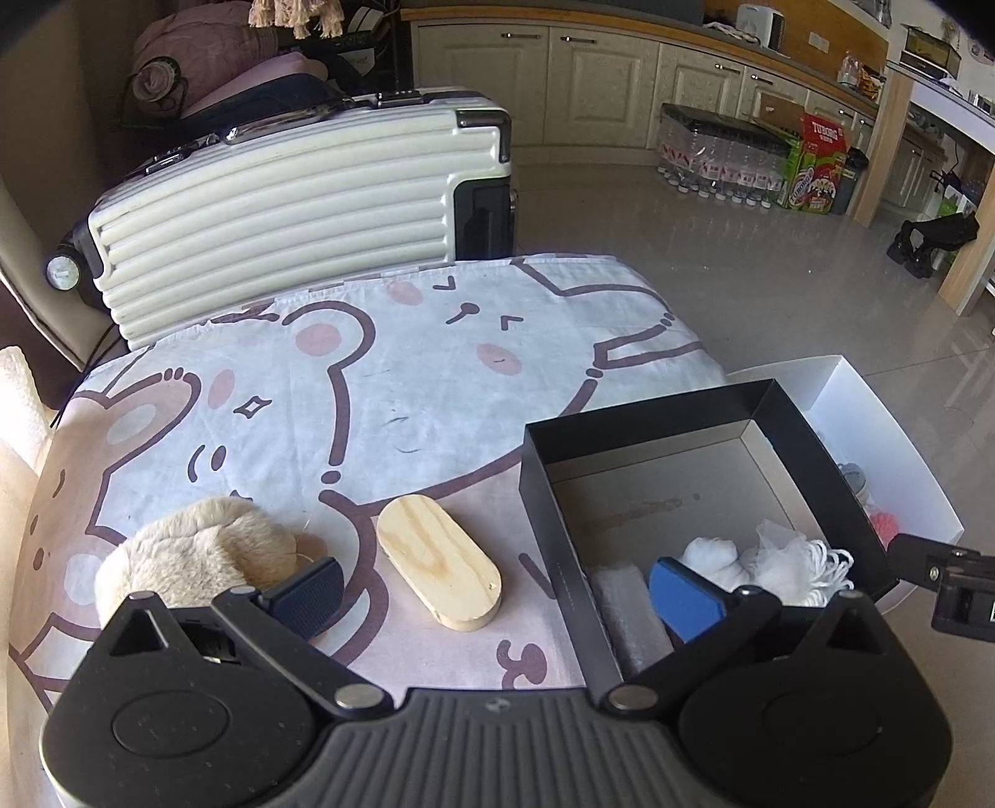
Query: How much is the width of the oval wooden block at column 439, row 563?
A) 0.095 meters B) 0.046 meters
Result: B)
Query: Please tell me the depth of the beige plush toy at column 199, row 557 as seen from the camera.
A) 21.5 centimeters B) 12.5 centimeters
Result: A)
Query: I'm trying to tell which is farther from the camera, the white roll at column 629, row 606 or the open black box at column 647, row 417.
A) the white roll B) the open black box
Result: B)
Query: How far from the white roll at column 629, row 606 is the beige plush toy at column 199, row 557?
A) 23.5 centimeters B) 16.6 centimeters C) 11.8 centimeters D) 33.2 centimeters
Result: A)
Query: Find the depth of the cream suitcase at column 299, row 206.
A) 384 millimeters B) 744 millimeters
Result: A)
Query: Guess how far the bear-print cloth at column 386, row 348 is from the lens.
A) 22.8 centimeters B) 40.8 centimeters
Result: B)
